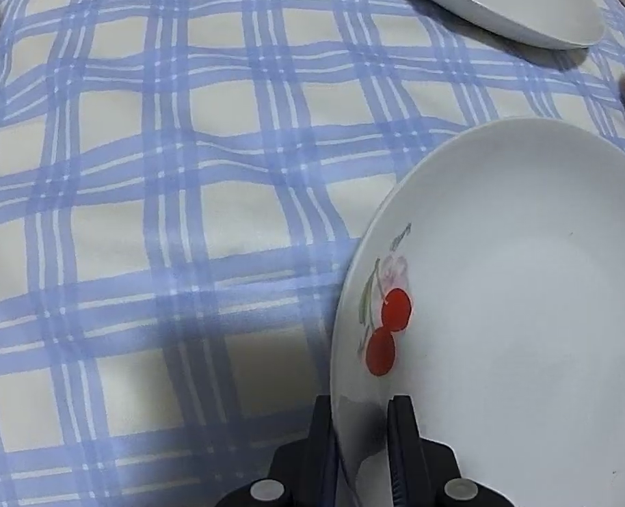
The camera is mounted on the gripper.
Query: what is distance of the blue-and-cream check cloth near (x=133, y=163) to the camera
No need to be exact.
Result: 15 cm
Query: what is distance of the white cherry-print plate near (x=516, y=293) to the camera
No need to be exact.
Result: 15 cm
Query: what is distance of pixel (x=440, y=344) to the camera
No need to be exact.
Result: 14 cm
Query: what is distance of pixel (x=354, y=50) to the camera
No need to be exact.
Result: 20 cm
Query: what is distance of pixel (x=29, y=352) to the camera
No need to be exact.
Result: 13 cm
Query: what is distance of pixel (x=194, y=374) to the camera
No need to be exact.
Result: 13 cm
